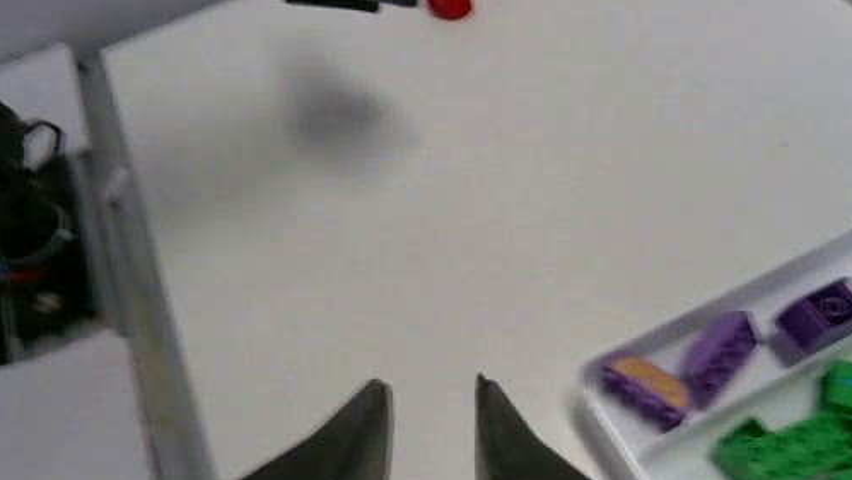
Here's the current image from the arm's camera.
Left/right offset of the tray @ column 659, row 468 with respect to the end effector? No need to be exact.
The off-center distance of the tray @ column 659, row 468 from the gripper centerline is 136 millimeters right.

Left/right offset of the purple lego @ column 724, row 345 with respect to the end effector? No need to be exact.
The off-center distance of the purple lego @ column 724, row 345 from the gripper centerline is 183 millimeters right.

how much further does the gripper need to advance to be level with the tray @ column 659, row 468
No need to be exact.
Only counting the approach direction, the tray @ column 659, row 468 is forward of the fingertip plane by 121 millimeters.

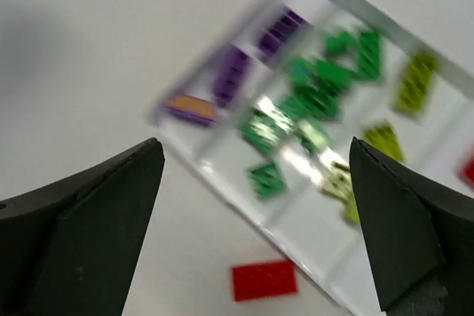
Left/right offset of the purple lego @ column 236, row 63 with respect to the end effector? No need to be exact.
The off-center distance of the purple lego @ column 236, row 63 from the gripper centerline is 34 millimeters left.

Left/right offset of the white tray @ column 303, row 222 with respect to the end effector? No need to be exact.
The off-center distance of the white tray @ column 303, row 222 from the gripper centerline is 40 millimeters right.

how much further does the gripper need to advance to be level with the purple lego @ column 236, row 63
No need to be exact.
Only counting the approach direction, the purple lego @ column 236, row 63 is forward of the fingertip plane by 203 millimeters.

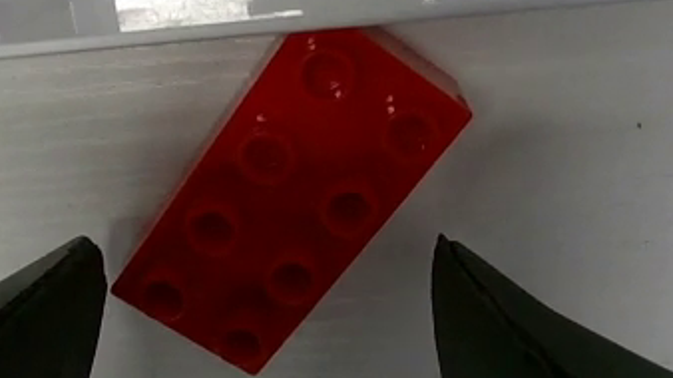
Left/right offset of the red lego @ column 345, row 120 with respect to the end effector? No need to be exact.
The off-center distance of the red lego @ column 345, row 120 from the gripper centerline is 14 millimeters right.

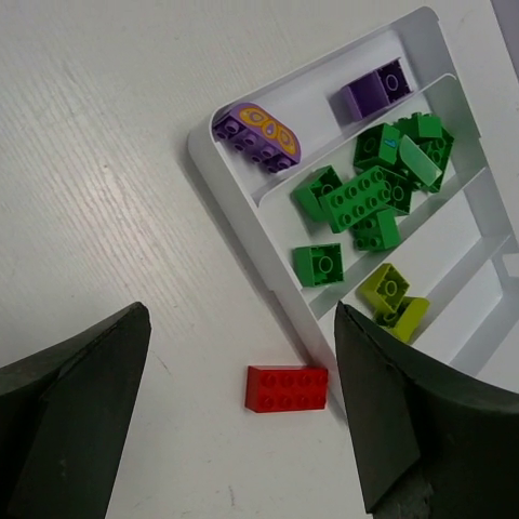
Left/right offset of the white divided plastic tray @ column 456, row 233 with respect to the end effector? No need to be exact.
The off-center distance of the white divided plastic tray @ column 456, row 233 from the gripper centerline is 217 millimeters right.

